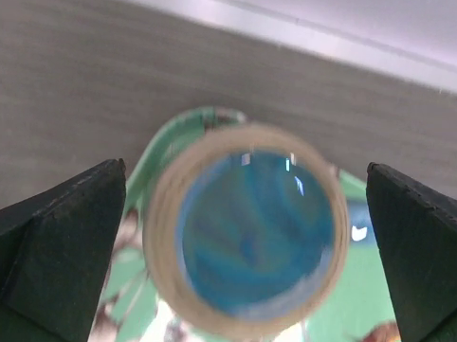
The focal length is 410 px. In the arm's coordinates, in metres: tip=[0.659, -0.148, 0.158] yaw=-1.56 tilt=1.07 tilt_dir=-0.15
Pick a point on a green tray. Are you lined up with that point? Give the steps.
Green tray: pixel (136, 323)
Spot straight below the gripper: (241, 172)
Gap right in the image ≈ -0.032 m
Gap up in the image ≈ -0.085 m
Image right, in the arm's axes = (cos(yaw), sin(yaw)) = (cos(-1.56), sin(-1.56)) = (0.011, -1.000)
Image up, in the arm's axes = (-sin(yaw), cos(yaw)) = (1.000, 0.011)
Move = gap right × image right + gap up × image up = -0.032 × (0.011, -1.000) + (-0.085) × (1.000, 0.011) = (-0.085, 0.031) m
Target = tip + move = (0.659, -0.148) + (-0.085, 0.031) = (0.574, -0.117) m
Distance to move = √((-0.085)² + 0.031²) = 0.090 m
Lined up (within 0.02 m)? 0.090 ≥ 0.02, so no
